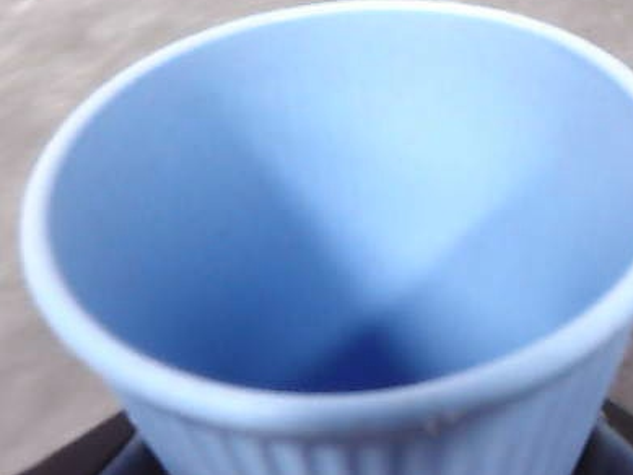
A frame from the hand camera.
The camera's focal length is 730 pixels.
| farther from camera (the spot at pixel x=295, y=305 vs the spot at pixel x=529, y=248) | spot at pixel x=295, y=305 |
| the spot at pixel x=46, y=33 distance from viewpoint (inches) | 14.7 |
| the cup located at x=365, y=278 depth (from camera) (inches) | 5.4 |
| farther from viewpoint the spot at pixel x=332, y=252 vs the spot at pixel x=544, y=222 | spot at pixel x=332, y=252 |
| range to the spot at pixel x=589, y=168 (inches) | 3.8 |
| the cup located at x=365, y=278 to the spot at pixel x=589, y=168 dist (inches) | 2.1 |
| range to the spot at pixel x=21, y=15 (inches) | 15.5 |
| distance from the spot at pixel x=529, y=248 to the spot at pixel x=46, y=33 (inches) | 12.7 |
